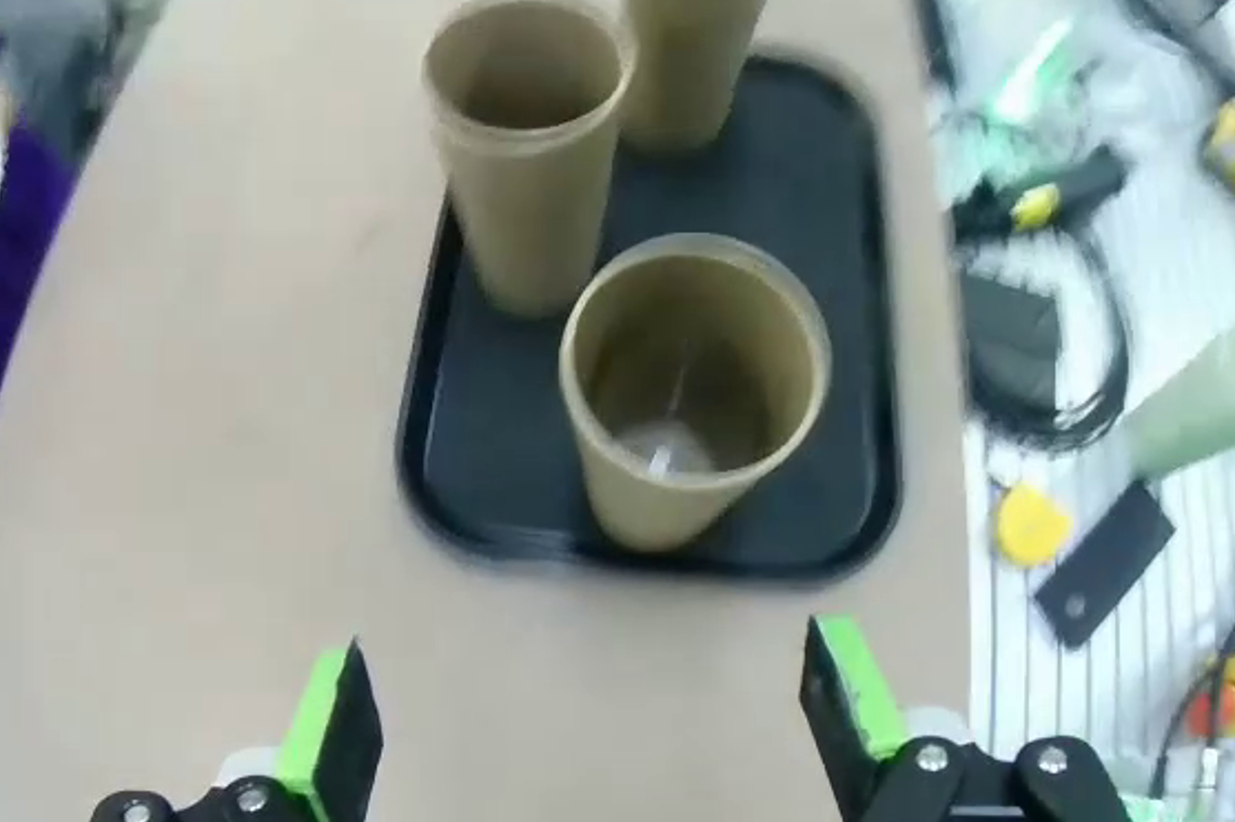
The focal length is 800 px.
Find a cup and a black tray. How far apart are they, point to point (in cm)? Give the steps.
Cup: at (531, 65), depth ≈ 33.4 cm
Black tray: at (786, 180), depth ≈ 47.3 cm
Offset across the image ≈ 14.5 cm
Depth offset = 47.3 − 33.4 = 13.9 cm
Straight-line distance = √(offset across the image² + depth offset²) = √(14.5² + 13.9²) = 20.1 cm
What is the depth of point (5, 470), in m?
0.386
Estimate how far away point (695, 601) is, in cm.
38.4
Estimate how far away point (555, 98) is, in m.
0.352
